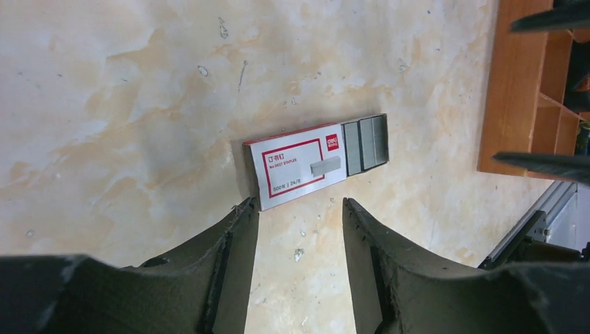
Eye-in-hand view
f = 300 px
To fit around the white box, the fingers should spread 39mm.
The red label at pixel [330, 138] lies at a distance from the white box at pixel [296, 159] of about 30mm.
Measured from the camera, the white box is 179mm away.
